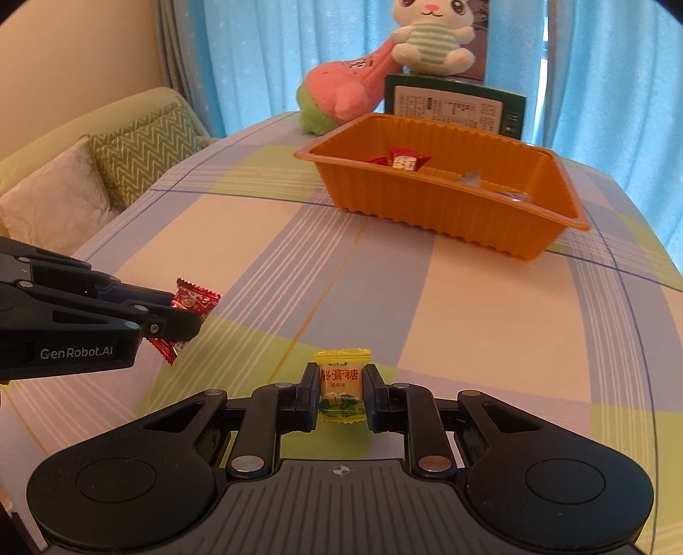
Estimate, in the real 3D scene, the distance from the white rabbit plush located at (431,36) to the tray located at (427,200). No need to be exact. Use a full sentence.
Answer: The Euclidean distance from the white rabbit plush located at (431,36) to the tray located at (427,200) measures 289 millimeters.
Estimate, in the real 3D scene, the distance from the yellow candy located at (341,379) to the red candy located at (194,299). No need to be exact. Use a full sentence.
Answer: The Euclidean distance from the yellow candy located at (341,379) to the red candy located at (194,299) measures 110 millimeters.
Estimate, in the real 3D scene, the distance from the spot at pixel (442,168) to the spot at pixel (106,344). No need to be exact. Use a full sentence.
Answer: The Euclidean distance from the spot at pixel (442,168) to the spot at pixel (106,344) measures 419 millimeters.
